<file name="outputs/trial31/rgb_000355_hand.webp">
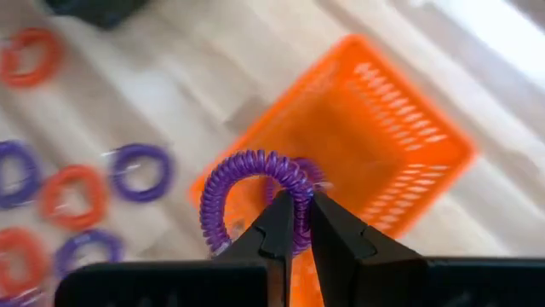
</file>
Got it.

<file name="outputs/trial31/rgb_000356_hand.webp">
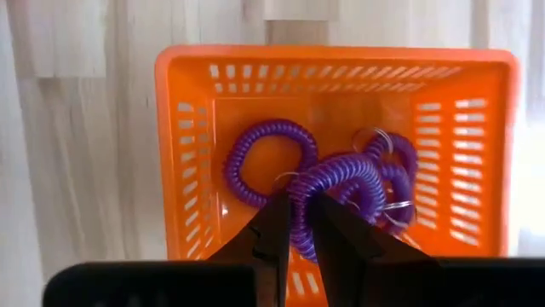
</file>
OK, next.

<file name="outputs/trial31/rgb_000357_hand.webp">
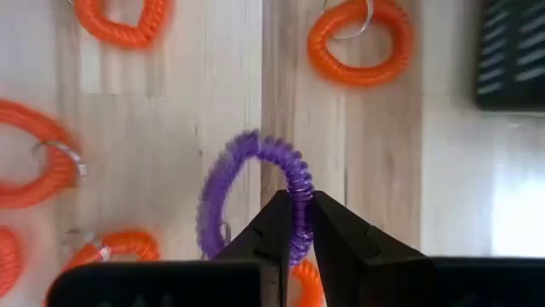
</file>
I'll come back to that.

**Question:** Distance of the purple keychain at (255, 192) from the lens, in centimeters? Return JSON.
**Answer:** {"answer_cm": 14.1}

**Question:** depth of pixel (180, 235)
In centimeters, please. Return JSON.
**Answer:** {"answer_cm": 13.8}

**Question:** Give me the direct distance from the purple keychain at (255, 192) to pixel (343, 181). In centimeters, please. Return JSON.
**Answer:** {"answer_cm": 4.7}

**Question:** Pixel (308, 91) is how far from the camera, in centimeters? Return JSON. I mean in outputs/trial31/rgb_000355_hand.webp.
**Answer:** {"answer_cm": 19.9}

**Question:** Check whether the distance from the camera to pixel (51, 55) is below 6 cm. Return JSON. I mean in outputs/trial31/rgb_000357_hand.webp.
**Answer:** {"answer": false}

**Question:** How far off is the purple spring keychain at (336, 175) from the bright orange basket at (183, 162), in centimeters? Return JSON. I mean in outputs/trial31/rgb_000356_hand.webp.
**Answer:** {"answer_cm": 6.3}

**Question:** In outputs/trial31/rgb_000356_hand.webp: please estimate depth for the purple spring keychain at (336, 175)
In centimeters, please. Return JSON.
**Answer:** {"answer_cm": 10.7}

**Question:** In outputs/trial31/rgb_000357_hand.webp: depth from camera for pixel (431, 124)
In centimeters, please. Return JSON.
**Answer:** {"answer_cm": 15.0}

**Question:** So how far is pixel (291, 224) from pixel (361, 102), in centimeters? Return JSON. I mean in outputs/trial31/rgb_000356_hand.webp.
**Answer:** {"answer_cm": 9.9}

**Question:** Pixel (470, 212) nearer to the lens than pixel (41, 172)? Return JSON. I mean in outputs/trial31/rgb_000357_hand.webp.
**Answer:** {"answer": false}

